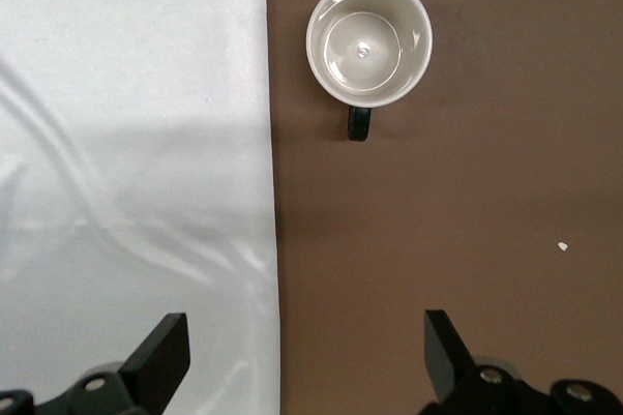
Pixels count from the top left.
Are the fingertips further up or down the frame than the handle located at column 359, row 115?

down

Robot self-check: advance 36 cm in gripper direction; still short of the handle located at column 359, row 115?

no

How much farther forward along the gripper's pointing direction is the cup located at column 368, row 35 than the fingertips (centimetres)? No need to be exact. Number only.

23

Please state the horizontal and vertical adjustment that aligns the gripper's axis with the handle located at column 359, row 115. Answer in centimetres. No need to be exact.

4 to the right, 9 up

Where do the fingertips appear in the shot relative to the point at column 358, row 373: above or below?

above

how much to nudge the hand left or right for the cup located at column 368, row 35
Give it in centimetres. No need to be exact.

5 to the right

